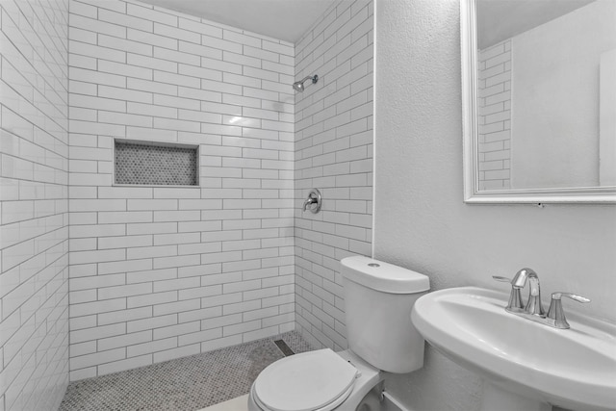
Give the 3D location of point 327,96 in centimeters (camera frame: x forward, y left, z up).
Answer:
(202, -13, 74)

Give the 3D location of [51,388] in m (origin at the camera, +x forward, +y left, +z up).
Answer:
(1.43, 1.24, -0.88)

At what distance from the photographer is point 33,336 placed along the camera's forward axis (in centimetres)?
117

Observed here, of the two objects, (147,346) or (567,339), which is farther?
(147,346)

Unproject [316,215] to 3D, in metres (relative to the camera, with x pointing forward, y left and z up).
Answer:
(2.14, -0.06, -0.07)

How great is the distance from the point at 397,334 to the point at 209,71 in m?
2.07

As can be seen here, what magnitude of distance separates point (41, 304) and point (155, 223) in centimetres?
80

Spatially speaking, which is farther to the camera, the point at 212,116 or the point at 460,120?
the point at 212,116

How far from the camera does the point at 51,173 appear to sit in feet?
4.68

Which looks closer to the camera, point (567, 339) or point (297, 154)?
point (567, 339)

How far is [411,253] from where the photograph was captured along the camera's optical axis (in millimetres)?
1423

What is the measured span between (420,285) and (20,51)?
174 centimetres

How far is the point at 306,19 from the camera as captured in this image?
84.1 inches

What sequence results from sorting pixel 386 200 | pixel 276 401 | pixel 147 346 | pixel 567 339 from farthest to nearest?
1. pixel 147 346
2. pixel 386 200
3. pixel 276 401
4. pixel 567 339

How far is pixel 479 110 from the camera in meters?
1.13

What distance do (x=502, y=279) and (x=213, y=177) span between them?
6.05 ft

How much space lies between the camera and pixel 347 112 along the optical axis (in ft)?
5.99

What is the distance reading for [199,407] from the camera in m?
1.61

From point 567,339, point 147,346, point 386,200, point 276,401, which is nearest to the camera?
point 567,339

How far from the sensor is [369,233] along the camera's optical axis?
1.66 m

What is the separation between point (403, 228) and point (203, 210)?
1404 millimetres

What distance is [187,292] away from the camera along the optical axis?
6.89ft

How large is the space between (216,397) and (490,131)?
192cm
